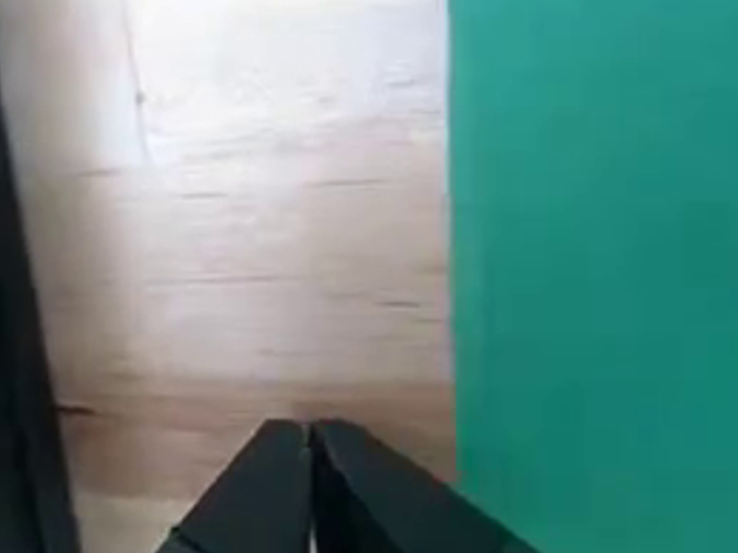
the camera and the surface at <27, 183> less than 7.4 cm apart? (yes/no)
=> No
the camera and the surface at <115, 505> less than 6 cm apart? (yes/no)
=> No
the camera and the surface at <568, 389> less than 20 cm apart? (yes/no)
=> Yes
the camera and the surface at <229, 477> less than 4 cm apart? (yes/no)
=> No
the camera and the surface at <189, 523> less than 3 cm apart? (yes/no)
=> No
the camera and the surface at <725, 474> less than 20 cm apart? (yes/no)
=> Yes
